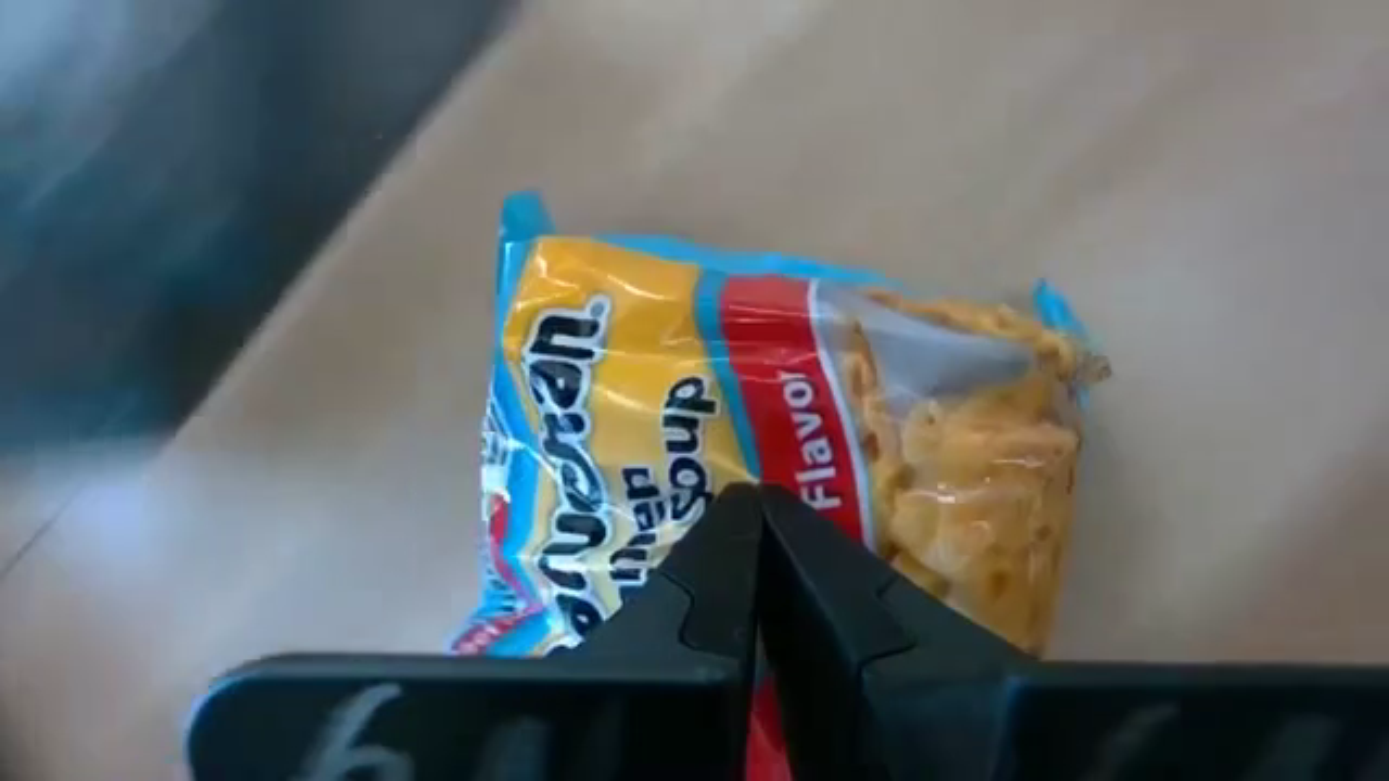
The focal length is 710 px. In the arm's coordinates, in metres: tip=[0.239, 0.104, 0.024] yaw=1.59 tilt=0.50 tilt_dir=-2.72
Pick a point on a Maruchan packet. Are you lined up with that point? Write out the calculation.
Maruchan packet: pixel (758, 469)
Going straight down, the gripper lands at: (785, 508)
Gap right in the image ≈ 0.000 m
Gap up in the image ≈ 0.007 m
Image right, in the arm's axes = (cos(yaw), sin(yaw)) = (cos(1.59), sin(1.59)) = (-0.019, 1.000)
Image up, in the arm's axes = (-sin(yaw), cos(yaw)) = (-1.000, -0.019)
Move = gap right × image right + gap up × image up = 0.000 × (-0.019, 1.000) + 0.007 × (-1.000, -0.019) = (-0.007, 0.000) m
Goal = tip + move = (0.239, 0.104) + (-0.007, 0.000) = (0.232, 0.104) m
Distance to move = √((-0.007)² + 0.000²) = 0.007 m
Lined up (within 0.02 m)? 0.007 < 0.02, so yes
